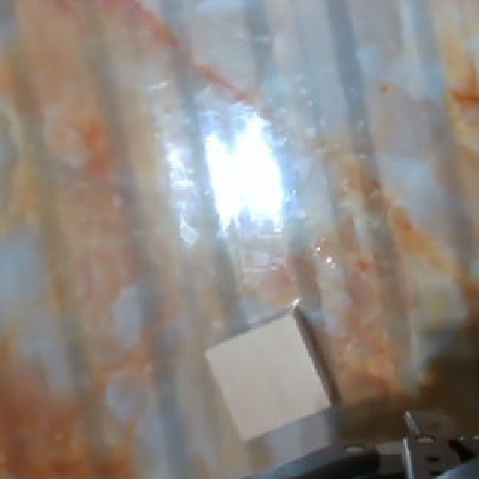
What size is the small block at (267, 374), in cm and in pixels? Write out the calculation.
Real size ≈ 4.9 cm
Edge pixels: (250, 331), (288, 423)
Apparent size = √((288 − 250)² + (423 − 331)²) = 100 px
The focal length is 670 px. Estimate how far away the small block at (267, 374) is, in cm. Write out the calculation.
Depth = focal length × real size ÷ apparent size = 670 × 4.9 ÷ 100 = 32.8 cm
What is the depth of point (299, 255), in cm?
37.9
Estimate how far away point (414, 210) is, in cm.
37.7
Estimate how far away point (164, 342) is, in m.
0.381
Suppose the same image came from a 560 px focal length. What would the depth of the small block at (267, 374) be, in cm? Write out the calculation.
Depth = focal length × real size ÷ apparent size = 560 × 4.9 ÷ 100 = 27.4 cm
